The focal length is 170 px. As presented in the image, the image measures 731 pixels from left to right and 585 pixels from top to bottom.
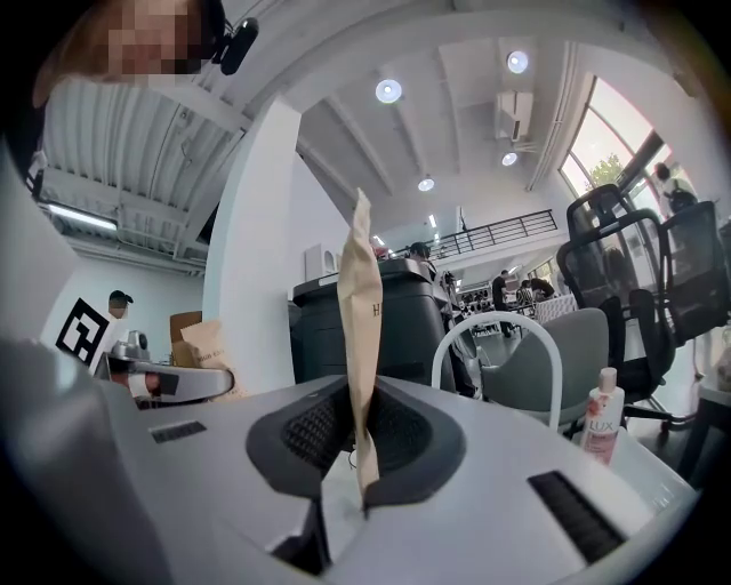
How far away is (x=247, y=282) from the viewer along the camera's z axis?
0.466 m

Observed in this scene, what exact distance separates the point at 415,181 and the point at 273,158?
5972 millimetres

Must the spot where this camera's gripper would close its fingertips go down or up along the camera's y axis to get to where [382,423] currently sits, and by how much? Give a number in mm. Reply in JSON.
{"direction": "down", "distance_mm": 24}

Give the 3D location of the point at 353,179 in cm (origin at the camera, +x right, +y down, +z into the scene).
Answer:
(-37.8, -367.1, 518.1)

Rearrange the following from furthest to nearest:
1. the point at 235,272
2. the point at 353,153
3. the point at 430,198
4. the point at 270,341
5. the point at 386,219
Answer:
the point at 386,219
the point at 430,198
the point at 353,153
the point at 270,341
the point at 235,272

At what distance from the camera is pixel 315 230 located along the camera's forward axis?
2.461 metres

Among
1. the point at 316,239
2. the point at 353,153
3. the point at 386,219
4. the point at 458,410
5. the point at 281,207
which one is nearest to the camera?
the point at 458,410

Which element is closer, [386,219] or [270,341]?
[270,341]

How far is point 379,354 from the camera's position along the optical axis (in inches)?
19.18

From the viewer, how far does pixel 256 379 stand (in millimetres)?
415

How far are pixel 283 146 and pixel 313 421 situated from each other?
1.110 m

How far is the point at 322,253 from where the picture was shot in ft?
6.574

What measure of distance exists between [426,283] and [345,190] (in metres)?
6.050

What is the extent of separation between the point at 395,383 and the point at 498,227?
6.625 m

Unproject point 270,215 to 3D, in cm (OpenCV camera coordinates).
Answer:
(-36.6, -28.8, 58.8)

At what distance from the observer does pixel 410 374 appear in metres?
0.452

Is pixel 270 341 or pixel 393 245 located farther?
pixel 393 245

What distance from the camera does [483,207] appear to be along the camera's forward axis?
4.830 metres

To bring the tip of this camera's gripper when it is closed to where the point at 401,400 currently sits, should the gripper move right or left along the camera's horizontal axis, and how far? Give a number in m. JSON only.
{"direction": "right", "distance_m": 0.025}

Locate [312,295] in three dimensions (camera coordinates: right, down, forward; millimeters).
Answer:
(-185, 20, 592)

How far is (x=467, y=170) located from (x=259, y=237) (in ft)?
21.394

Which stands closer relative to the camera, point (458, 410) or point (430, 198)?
point (458, 410)

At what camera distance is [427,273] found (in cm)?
55.0

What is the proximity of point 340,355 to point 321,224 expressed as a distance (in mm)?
2518

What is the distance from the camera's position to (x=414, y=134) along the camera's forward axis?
11.889ft

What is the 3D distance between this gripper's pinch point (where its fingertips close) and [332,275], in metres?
0.439

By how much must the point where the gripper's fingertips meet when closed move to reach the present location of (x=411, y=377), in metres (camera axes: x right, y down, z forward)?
(0.140, 0.196, 0.342)
